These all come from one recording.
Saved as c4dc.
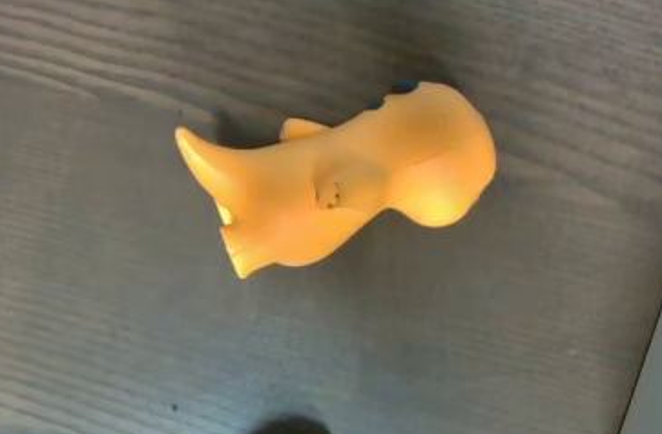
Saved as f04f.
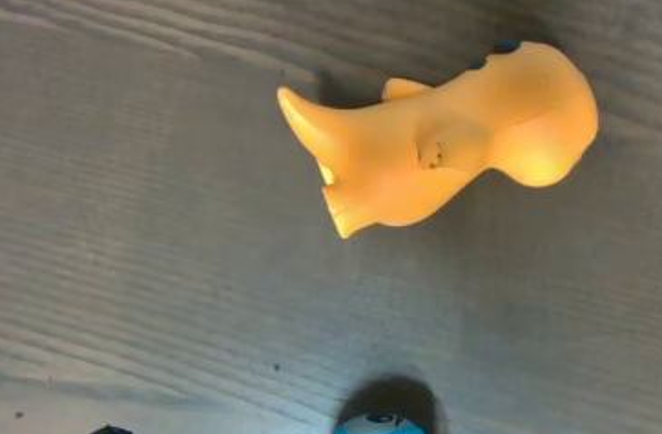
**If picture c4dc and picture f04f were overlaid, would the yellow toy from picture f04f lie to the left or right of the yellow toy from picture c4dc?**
right

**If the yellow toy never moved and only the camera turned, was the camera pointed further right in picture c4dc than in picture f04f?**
yes

